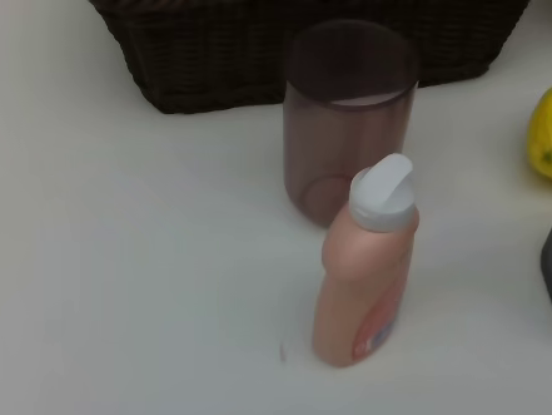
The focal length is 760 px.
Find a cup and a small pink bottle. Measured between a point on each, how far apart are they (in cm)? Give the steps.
Cup: pixel (351, 69), depth ≈ 34.4 cm
Small pink bottle: pixel (367, 251), depth ≈ 30.0 cm
Difference in the image plane ≈ 8.4 cm
Depth difference = 34.4 - 30.0 = 4.4 cm
Total distance = √(difference in the image plane² + depth difference²) = √(8.4² + 4.4²) = 9.5 cm
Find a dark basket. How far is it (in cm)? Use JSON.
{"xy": [200, 55], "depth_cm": 41.3}
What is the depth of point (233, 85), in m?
0.436
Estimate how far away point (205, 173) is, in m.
0.424
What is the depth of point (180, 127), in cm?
44.4
